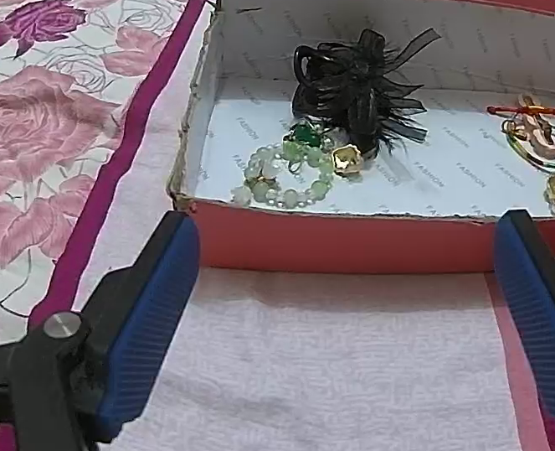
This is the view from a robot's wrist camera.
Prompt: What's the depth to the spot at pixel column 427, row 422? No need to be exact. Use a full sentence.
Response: The depth of the spot at pixel column 427, row 422 is 19 centimeters.

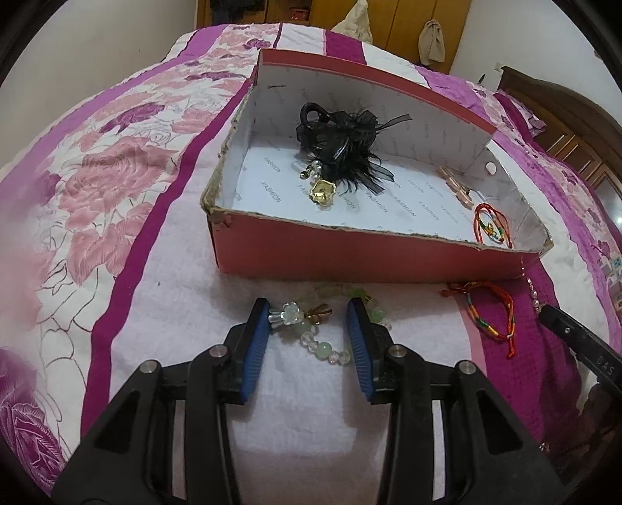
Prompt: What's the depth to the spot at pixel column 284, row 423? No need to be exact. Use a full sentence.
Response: The depth of the spot at pixel column 284, row 423 is 8 centimeters.

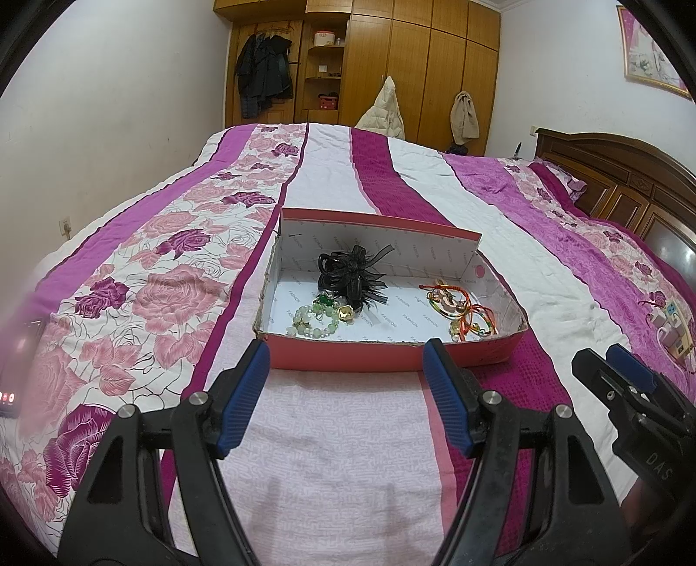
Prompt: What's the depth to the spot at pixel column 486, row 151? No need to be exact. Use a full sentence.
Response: The depth of the spot at pixel column 486, row 151 is 234 centimeters.

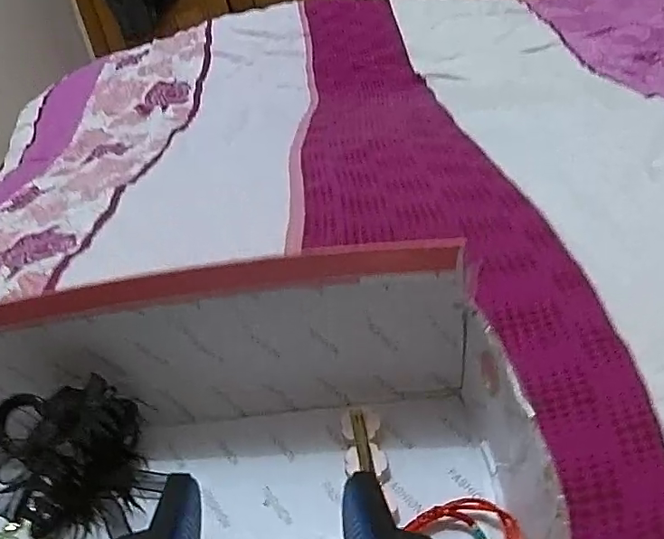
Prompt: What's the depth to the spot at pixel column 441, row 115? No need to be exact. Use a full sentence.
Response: The depth of the spot at pixel column 441, row 115 is 65 centimeters.

